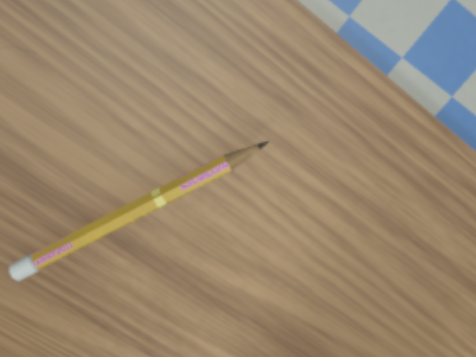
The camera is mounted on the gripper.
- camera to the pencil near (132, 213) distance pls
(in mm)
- 214 mm
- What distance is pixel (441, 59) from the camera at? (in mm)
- 212 mm
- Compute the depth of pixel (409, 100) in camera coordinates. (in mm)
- 214 mm
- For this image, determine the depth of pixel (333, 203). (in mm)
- 227 mm
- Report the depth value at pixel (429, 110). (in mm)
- 218 mm
